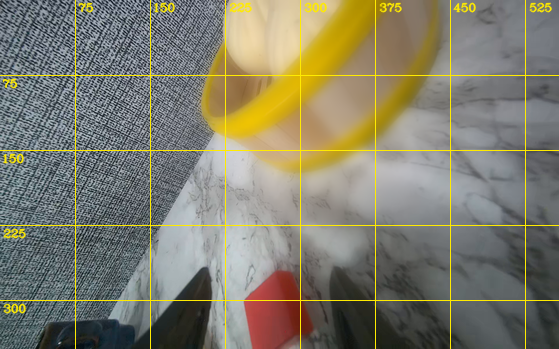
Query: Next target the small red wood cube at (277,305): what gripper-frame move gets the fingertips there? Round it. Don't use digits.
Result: Right zero centimetres, down two centimetres, back zero centimetres.
